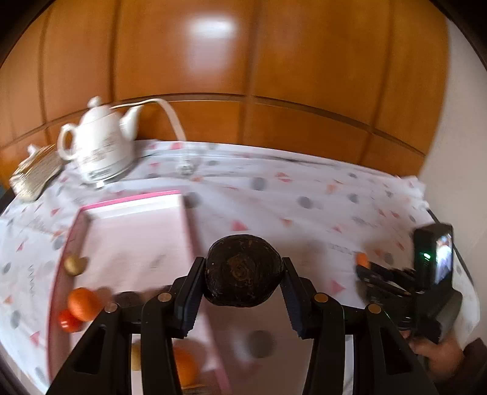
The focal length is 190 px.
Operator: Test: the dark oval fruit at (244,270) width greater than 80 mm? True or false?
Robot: false
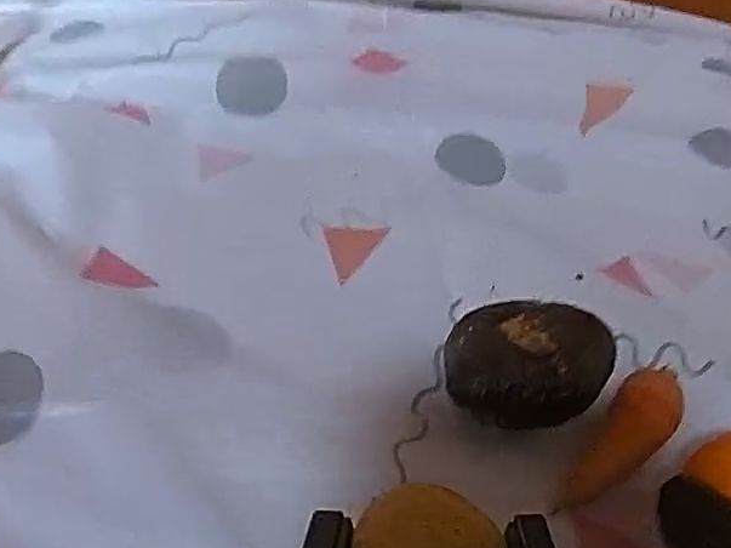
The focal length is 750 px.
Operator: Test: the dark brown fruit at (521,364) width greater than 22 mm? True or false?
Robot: true
